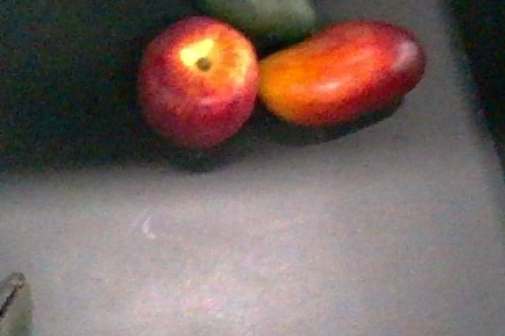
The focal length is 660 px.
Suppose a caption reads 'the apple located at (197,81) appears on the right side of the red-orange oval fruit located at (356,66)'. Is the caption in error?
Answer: yes
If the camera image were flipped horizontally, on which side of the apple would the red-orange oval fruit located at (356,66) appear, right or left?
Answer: left
